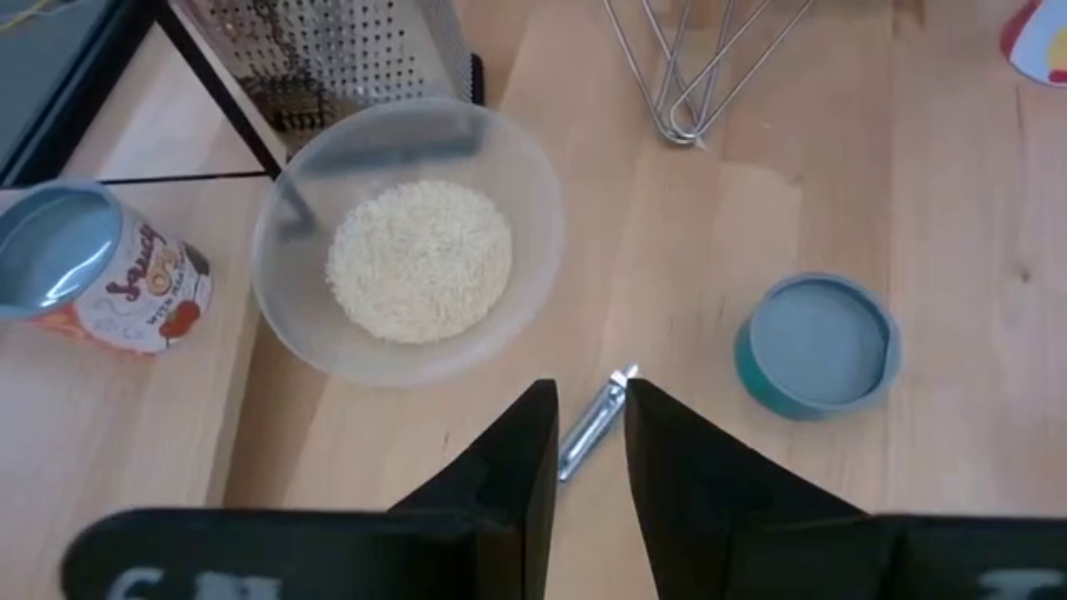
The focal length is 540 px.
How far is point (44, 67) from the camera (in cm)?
38.0
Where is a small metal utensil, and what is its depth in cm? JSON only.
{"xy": [591, 427], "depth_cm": 25.8}
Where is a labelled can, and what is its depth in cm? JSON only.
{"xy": [105, 280], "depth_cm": 21.4}
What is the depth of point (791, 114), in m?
0.327
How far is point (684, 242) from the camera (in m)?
0.302
